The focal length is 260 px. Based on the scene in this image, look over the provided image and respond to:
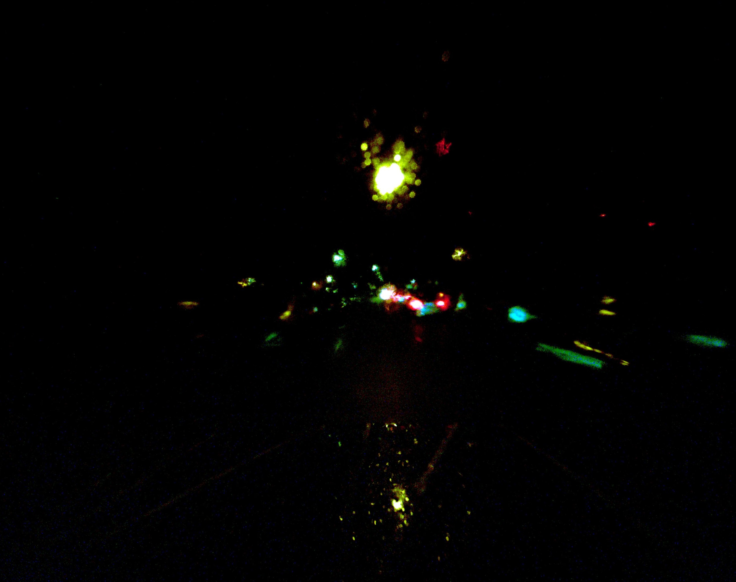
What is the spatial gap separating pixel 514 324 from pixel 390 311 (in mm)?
9592

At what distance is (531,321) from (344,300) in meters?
11.9

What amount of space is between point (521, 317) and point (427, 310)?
418 cm

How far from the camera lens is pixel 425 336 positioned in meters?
8.71

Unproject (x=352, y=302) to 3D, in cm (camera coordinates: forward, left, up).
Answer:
(3099, 199, -101)

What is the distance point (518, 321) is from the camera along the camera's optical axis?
9.83 metres

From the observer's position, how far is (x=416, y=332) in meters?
9.64

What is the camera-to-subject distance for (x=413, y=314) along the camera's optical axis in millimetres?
15976

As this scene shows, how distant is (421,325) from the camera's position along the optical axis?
11.2 metres

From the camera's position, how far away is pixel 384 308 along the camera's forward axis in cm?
2176

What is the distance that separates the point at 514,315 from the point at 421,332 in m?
3.65

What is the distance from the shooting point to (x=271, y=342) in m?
6.30

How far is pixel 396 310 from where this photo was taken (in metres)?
19.5

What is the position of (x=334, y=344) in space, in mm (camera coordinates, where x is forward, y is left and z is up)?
(8295, 1140, -1624)

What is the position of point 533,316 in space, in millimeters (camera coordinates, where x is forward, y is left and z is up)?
(9677, -6130, -830)

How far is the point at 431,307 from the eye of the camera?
42.3 feet
